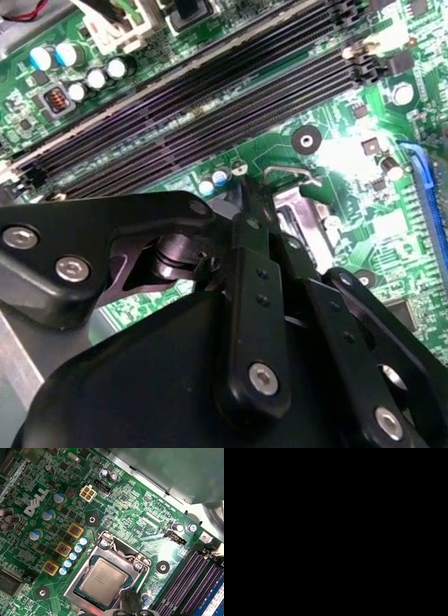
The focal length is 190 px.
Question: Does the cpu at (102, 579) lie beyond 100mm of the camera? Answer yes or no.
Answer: yes

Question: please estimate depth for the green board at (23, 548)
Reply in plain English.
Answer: About 158mm.

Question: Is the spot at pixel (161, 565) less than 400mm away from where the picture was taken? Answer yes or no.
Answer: yes

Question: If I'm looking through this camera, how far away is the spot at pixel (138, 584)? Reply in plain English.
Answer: I'd estimate 163mm.

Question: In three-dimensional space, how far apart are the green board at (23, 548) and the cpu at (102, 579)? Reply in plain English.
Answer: About 71mm.

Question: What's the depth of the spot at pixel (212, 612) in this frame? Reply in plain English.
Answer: Close to 147mm.

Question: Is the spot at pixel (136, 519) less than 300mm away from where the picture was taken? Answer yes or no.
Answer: yes

